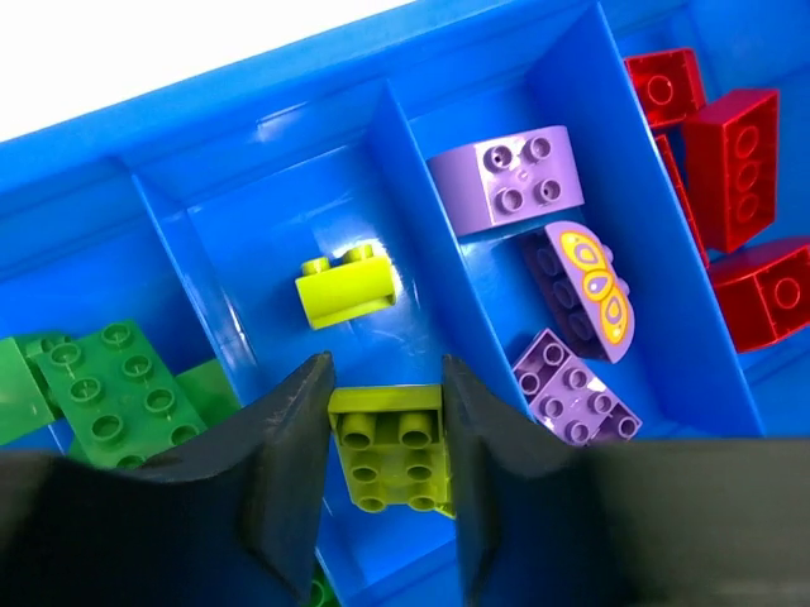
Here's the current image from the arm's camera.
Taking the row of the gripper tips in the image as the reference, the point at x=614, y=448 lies below it.
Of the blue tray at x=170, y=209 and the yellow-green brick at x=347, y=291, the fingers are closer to the yellow-green brick.
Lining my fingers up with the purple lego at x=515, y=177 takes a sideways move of 1.8 in right.
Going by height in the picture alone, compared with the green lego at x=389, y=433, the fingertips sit higher.
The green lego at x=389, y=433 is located 0.9 in from the end effector's fingertips.
